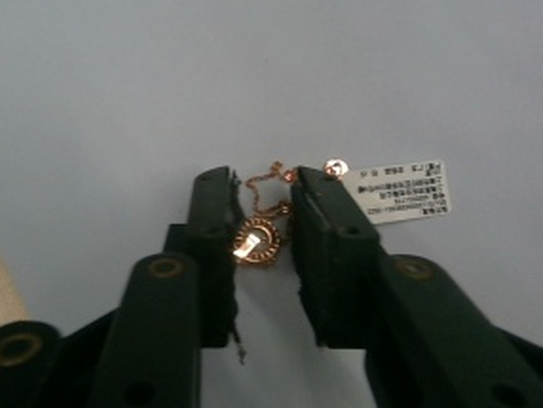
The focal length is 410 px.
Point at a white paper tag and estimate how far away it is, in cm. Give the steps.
Pixel: (395, 194)
Opposite edges: (392, 166), (399, 221)
Size in pixels = √((399 - 392)² + (221 - 166)²) = 55 px
True size ≈ 1.5 cm
Distance = focal length · true size / size in pixels = 410 · 1.5 / 55 = 11.2 cm
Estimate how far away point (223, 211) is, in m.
0.08
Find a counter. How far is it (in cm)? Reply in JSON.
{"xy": [445, 48], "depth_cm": 12.9}
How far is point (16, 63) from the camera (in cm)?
13.0
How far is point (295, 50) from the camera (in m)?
0.13
